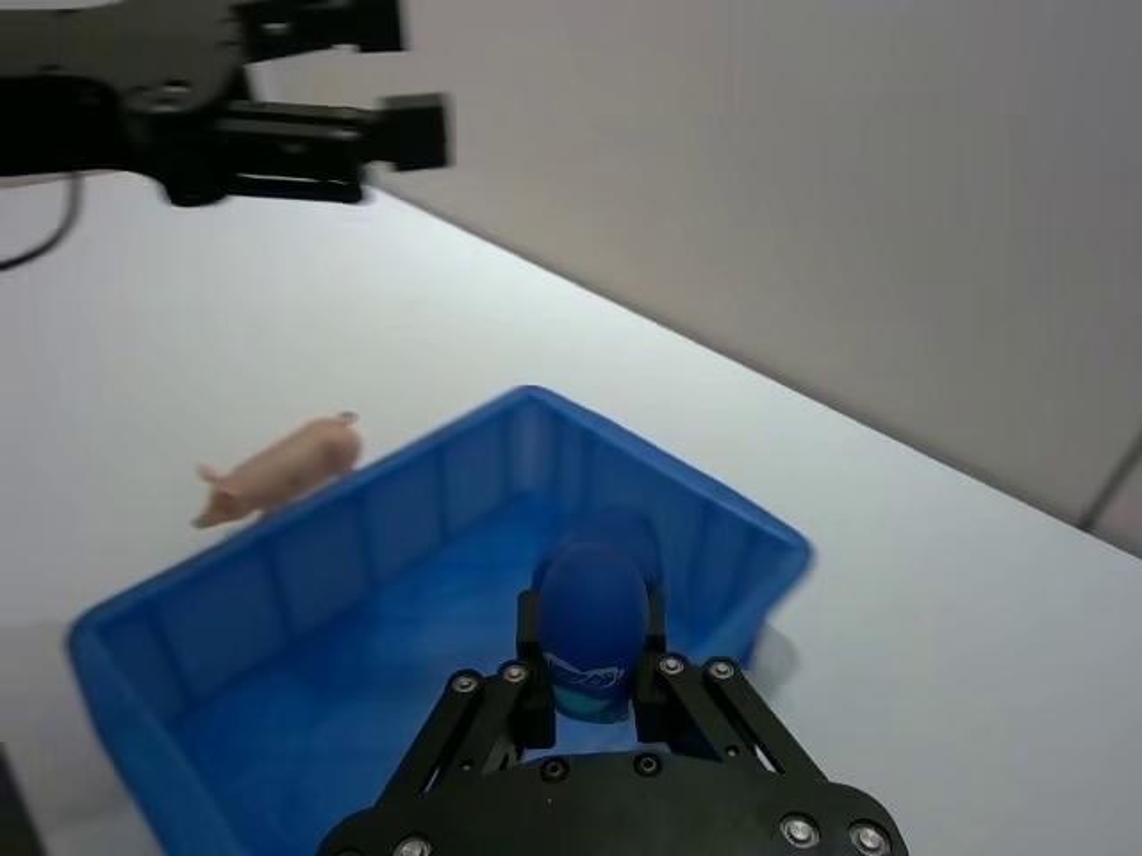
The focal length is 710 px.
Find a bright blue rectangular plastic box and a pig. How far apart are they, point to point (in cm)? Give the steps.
Bright blue rectangular plastic box: at (259, 682), depth ≈ 30.5 cm
Pig: at (318, 453), depth ≈ 37.6 cm
Offset across the image ≈ 9.7 cm
Depth offset = 37.6 - 30.5 = 7.1 cm
Straight-line distance = √(offset across the image² + depth offset²) = √(9.7² + 7.1²) = 12.0 cm
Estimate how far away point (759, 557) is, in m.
0.315
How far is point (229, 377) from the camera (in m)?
0.503
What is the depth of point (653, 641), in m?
0.156
